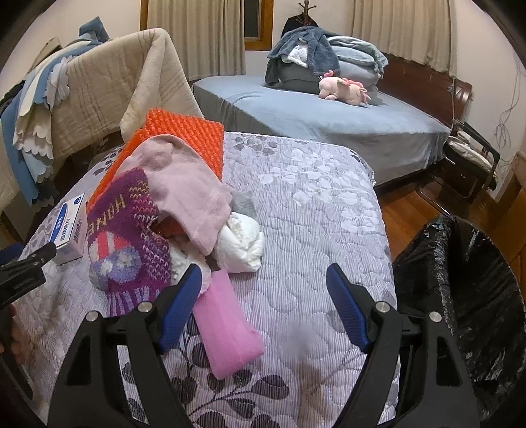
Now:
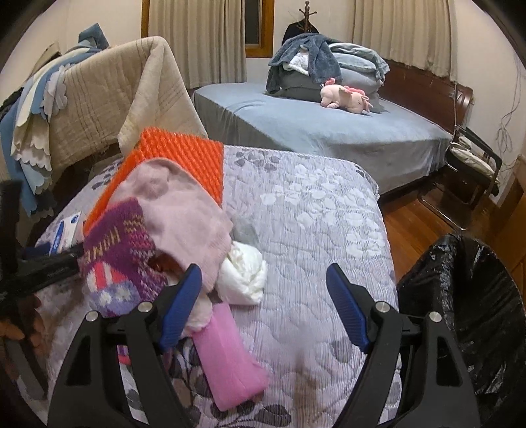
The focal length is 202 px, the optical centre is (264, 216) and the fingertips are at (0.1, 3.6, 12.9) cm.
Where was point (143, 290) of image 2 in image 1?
[145, 254]
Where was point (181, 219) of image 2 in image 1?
[184, 186]
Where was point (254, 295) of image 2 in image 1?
[252, 263]
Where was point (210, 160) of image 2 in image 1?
[211, 139]
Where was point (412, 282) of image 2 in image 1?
[407, 259]
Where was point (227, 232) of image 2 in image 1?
[226, 202]
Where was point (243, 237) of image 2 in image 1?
[241, 209]
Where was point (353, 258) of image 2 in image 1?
[348, 233]
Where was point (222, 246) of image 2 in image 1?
[221, 213]
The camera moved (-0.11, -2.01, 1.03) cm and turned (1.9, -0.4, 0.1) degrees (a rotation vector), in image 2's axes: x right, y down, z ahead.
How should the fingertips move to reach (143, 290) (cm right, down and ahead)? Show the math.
Match in image 1: (145, 254)
Lens distortion: too large to triangulate
Estimated depth ≈ 11.7 cm
Right of the camera ≈ -8.5 cm
Down from the camera ≈ 5.2 cm
From the fingertips = (right, down, depth) - fingertips = (-8.5, 5.2, 11.7) - (0.1, 3.6, 12.9) = (-8.6, 1.6, -1.2) cm
If I closed now, would that point be between the fingertips? no
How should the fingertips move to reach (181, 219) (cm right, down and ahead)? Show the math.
Match in image 1: (184, 186)
Lens distortion: small
With the camera's turn undone = (184, 186) rotated by (-1.9, 0.4, -0.1) degrees = (186, 193)
Shift in y = 193 - 219 = -26 px
Pixels from centre = 193 - 216 = -23 px
Depth = (focal length × move down - pixels from centre × move ahead) / shift = (202 × (-2.01) - (-23) × 1.03) / (-26) = (-406.02 - (-23.69)) / (-26) = -382.33 / (-26) = 14.7 cm
Right of the camera ≈ -6.4 cm
Down from the camera ≈ 0.2 cm
From the fingertips = (right, down, depth) - fingertips = (-6.4, 0.2, 14.7) - (0.1, 3.6, 12.9) = (-6.5, -3.4, 1.8) cm
If I closed now, would that point be between the fingertips? no
